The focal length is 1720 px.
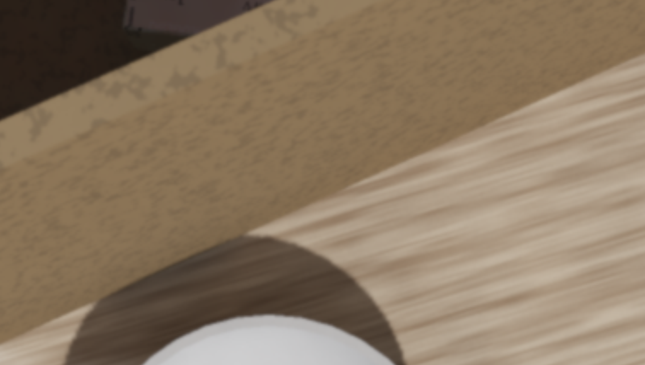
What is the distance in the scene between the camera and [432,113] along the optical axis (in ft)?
1.446

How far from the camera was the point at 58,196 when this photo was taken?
1.092 ft

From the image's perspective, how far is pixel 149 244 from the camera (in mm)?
444

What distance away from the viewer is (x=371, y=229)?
507mm

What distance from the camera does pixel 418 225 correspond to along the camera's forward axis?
1.662ft

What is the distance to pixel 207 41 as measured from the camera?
29.1 cm

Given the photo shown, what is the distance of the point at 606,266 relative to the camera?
0.504 meters

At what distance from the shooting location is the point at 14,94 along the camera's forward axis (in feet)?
1.678

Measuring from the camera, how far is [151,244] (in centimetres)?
44.6
